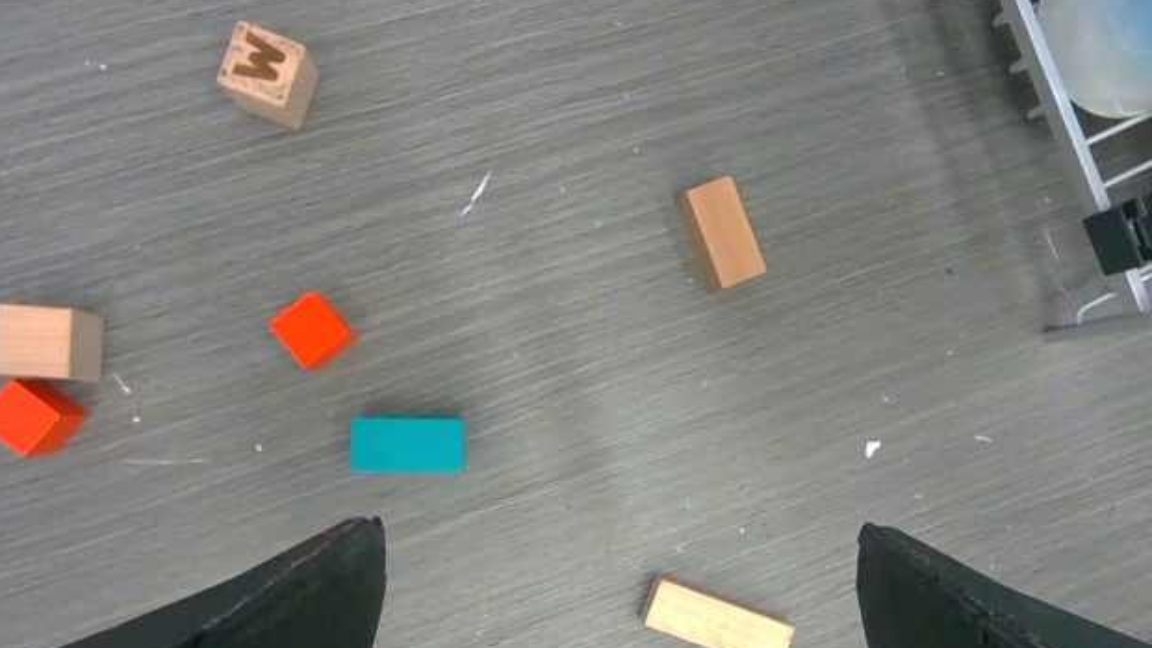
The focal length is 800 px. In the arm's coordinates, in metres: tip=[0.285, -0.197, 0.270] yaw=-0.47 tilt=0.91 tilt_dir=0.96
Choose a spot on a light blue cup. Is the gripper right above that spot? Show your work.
Light blue cup: pixel (1149, 47)
Going straight down, the gripper lands at: (539, 490)
Offset right in the image ≈ 0.253 m
Offset up in the image ≈ 0.191 m
Image right, in the arm's axes = (cos(yaw), sin(yaw)) = (cos(-0.47), sin(-0.47)) = (0.892, -0.453)
Image up, in the arm's axes = (-sin(yaw), cos(yaw)) = (0.453, 0.892)
Move = offset right · image right + offset up · image up = 0.253 · (0.892, -0.453) + 0.191 · (0.453, 0.892) = (0.312, 0.056) m
New position = tip + move = (0.285, -0.197) + (0.312, 0.056) = (0.597, -0.141) m
Distance to move = √(0.312² + 0.056²) = 0.317 m
Lined up (within 0.02 m)? 0.317 ≥ 0.02, so no
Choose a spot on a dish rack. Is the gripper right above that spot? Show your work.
Dish rack: pixel (1121, 286)
Going straight down, the gripper lands at: (539, 490)
Offset right in the image ≈ 0.272 m
Offset up in the image ≈ 0.098 m
Image right, in the arm's axes = (cos(yaw), sin(yaw)) = (cos(-0.47), sin(-0.47)) = (0.892, -0.453)
Image up, in the arm's axes = (-sin(yaw), cos(yaw)) = (0.453, 0.892)
Move = offset right · image right + offset up · image up = 0.272 · (0.892, -0.453) + 0.098 · (0.453, 0.892) = (0.287, -0.036) m
New position = tip + move = (0.285, -0.197) + (0.287, -0.036) = (0.572, -0.233) m
Distance to move = √(0.287² + (-0.036)²) = 0.289 m
Lined up (within 0.02 m)? 0.289 ≥ 0.02, so no
